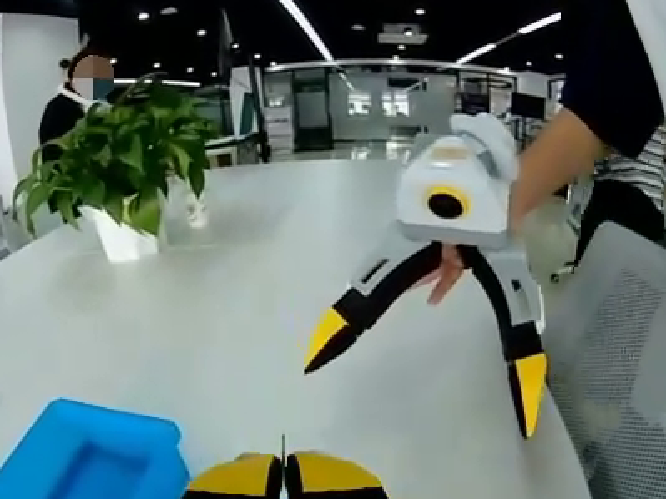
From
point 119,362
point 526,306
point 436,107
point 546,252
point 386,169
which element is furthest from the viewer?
point 436,107

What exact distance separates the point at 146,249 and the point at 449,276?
1.814ft

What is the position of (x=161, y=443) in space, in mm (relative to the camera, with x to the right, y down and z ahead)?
(-112, 128, 188)

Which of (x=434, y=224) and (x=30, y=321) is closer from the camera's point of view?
(x=434, y=224)

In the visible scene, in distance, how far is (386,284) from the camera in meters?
0.254

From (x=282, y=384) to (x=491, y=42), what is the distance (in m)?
6.369

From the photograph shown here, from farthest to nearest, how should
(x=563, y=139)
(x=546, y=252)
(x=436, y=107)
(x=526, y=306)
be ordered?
(x=436, y=107) > (x=546, y=252) > (x=563, y=139) > (x=526, y=306)

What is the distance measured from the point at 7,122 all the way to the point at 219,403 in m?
3.129

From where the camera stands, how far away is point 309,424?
0.828 feet

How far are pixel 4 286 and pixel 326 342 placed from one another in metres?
0.767

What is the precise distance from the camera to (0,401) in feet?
0.755

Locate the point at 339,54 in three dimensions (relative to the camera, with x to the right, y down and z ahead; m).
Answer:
(0.226, -3.375, 5.432)

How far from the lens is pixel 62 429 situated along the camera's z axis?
0.609ft

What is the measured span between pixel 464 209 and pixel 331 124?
20.105ft

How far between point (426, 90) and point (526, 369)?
630.0cm

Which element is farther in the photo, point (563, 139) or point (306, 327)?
point (306, 327)

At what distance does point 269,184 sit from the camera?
1173 millimetres

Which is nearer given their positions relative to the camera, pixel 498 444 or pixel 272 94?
pixel 498 444

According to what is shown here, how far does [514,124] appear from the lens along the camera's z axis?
4648 mm

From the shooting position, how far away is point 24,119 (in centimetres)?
195.4

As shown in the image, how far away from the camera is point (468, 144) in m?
0.213

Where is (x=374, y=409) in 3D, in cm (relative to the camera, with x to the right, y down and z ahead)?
(3.7, 13.0, 26.7)

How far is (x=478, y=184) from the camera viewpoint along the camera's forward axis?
0.642 ft
